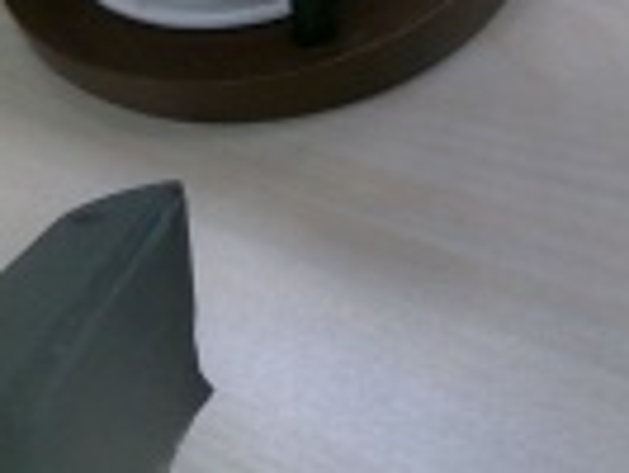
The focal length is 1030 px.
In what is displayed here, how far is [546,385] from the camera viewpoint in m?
0.144

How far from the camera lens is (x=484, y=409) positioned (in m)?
0.144

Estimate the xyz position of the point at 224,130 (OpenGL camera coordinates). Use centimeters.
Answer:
(-1.5, 1.9, -18.2)

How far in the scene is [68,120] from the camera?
7.54 inches

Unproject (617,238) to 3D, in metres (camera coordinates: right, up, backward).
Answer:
(0.047, 0.000, -0.154)

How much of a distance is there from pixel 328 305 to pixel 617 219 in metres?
0.046

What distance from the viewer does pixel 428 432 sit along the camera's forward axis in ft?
0.472

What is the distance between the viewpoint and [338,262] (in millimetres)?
162

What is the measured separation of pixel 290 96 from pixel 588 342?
2.54 inches

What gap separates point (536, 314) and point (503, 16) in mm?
62

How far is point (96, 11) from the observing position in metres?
0.189

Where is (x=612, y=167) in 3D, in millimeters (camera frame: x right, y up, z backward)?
(48, 11, -161)

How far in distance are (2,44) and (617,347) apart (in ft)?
0.432

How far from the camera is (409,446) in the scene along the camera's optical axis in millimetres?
143

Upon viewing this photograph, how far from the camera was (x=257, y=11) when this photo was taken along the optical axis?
0.173 m

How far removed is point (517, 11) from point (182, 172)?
67 mm

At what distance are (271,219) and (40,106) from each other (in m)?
0.054

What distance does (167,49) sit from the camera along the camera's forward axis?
180mm
